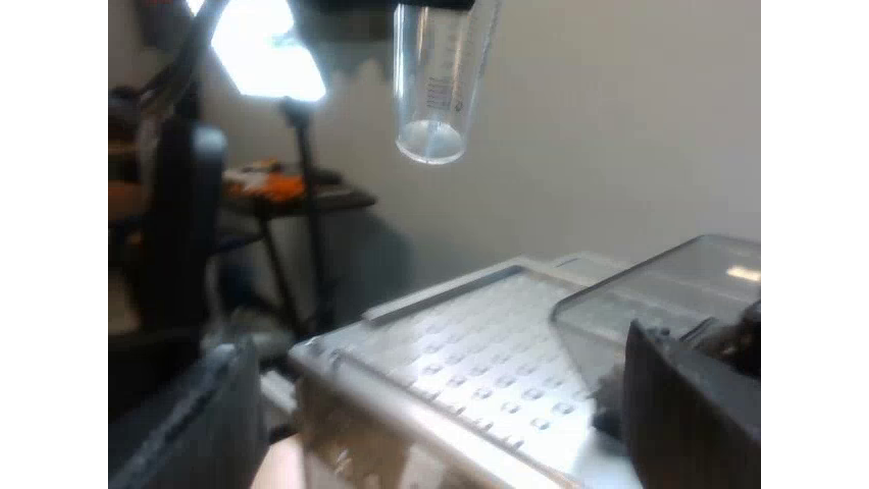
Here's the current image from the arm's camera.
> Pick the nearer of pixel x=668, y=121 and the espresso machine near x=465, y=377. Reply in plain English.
The espresso machine near x=465, y=377 is the nearer one.
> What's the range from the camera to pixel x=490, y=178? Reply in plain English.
Estimated at 58.9 in.
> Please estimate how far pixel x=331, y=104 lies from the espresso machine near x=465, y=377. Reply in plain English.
It comes to 74.6 in.
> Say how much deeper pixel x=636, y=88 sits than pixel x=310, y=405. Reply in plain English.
30.0 in.
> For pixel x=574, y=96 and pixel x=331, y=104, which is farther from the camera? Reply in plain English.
Pixel x=331, y=104 is the farther one.
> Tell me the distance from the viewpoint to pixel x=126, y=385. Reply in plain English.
It's roughly 45.0 in from the lens.
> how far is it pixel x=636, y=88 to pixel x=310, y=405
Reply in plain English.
~37.6 in
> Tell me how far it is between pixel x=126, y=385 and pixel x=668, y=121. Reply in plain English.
Estimated: 42.5 in.
